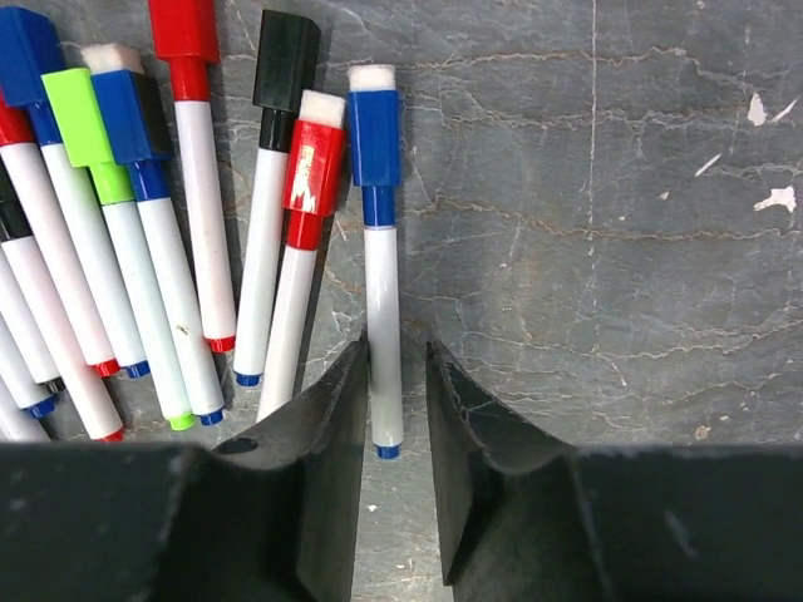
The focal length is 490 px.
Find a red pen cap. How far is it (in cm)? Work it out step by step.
Pixel: (182, 24)
Opposite edges: (156, 53), (217, 45)
Span in the image = √((217 − 156)² + (53 − 45)²) = 62 px
True span ≈ 1.5 cm
Depth = focal length × true span ÷ span in the image = 490 × 1.5 ÷ 62 = 11.9 cm
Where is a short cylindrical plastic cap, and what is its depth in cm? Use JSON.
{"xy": [45, 406], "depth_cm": 15.9}
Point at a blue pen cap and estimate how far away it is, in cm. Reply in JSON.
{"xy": [31, 55], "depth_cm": 12.6}
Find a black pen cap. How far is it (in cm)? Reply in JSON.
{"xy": [15, 226], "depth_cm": 14.1}
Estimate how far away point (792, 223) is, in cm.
13.6
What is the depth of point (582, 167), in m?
0.136
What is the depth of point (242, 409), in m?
0.162
